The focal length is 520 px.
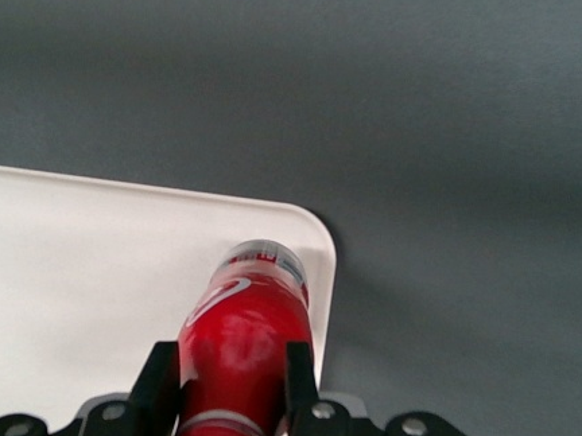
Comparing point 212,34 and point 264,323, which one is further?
point 212,34

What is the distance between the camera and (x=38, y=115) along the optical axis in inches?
13.56

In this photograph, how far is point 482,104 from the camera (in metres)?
0.327

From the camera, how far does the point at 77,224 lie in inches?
13.60

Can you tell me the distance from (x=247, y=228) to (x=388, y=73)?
0.439ft

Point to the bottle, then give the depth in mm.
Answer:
(240, 341), 151 mm

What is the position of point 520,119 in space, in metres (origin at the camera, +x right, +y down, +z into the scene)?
(0.141, -0.061, 0.326)

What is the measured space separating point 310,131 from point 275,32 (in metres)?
0.069

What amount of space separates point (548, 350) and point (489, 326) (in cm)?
3.7

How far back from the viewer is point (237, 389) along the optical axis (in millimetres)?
139

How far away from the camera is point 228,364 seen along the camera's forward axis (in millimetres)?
145

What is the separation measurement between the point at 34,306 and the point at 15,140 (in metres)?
0.116

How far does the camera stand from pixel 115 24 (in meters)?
0.339

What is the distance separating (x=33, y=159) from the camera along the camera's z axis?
346mm

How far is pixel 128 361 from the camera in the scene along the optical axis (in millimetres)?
346

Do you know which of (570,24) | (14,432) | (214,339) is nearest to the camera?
(14,432)

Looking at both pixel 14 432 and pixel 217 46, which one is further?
pixel 217 46

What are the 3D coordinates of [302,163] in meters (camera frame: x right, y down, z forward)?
(0.007, -0.035, 0.334)
